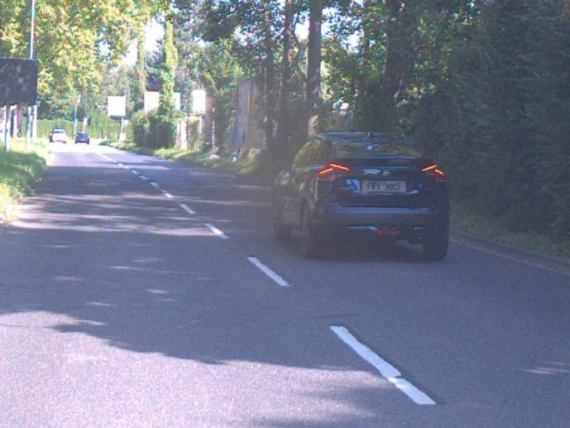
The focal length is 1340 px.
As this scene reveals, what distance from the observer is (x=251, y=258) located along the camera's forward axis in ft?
55.1

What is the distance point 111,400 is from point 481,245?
12.2 m

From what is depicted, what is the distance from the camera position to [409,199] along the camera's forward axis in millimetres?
15848

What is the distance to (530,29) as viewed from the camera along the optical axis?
19.1 metres

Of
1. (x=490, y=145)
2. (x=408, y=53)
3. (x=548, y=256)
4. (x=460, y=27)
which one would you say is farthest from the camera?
(x=408, y=53)

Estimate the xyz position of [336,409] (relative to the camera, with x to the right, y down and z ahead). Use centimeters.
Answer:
(29, 109, 803)

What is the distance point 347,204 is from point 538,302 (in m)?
3.16

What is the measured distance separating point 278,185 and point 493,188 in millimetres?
16179

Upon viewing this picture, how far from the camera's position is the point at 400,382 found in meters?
9.00

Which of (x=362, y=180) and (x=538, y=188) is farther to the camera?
(x=538, y=188)

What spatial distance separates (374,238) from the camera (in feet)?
52.0

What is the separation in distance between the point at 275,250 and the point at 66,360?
8986 millimetres

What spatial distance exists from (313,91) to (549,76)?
67.2 ft

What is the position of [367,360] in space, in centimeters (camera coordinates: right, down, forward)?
(57, 98, 967)

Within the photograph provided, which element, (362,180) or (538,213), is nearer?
(362,180)

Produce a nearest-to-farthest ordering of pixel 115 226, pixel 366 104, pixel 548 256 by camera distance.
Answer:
pixel 548 256, pixel 115 226, pixel 366 104

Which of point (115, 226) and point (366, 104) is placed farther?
point (366, 104)

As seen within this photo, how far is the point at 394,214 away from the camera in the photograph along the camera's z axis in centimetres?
1579

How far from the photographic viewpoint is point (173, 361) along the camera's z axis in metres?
9.36

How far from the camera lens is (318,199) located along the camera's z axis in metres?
16.1

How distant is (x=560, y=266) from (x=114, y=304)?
251 inches

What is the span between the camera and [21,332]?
1037cm

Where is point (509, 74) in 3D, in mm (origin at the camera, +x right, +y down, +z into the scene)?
(3136, -1888, 19249)
